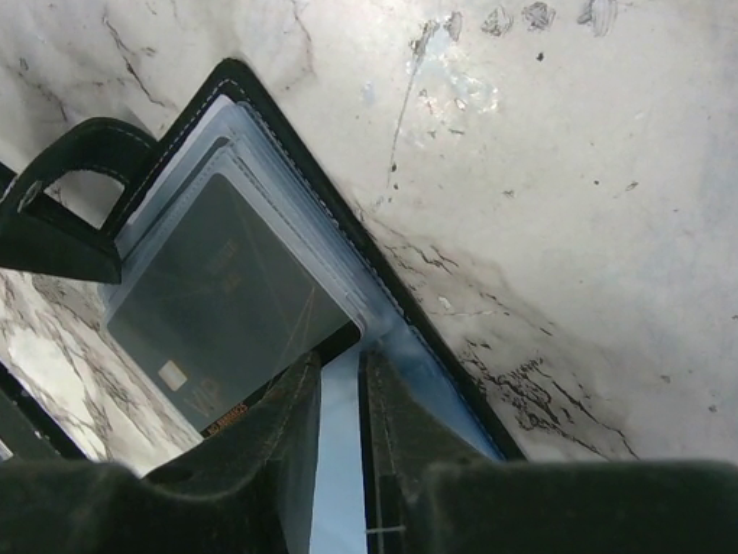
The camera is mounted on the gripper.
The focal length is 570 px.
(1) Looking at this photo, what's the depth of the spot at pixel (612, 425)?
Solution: 13 cm
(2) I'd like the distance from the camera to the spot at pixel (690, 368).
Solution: 12 cm
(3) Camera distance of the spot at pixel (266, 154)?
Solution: 14 cm
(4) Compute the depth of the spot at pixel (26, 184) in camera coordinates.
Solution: 15 cm
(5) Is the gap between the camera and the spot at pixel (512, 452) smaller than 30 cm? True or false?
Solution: True
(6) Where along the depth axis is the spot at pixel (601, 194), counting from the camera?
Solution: 11 cm
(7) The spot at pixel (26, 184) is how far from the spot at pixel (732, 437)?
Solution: 18 cm
